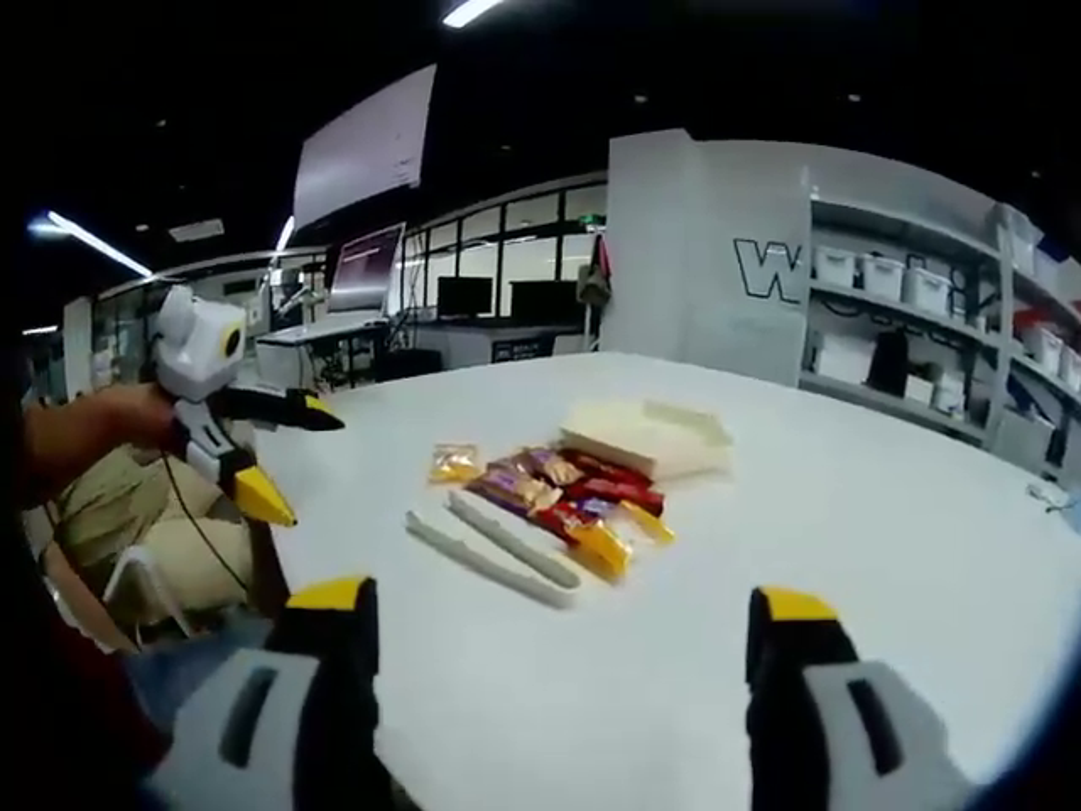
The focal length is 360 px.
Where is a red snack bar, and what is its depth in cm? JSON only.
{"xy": [595, 489], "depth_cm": 30.1}
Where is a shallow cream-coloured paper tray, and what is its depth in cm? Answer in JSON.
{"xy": [662, 440], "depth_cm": 44.1}
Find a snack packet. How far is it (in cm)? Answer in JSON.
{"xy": [456, 465], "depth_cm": 33.1}
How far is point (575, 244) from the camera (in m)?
3.601
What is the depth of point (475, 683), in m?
0.135
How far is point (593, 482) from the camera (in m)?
0.311
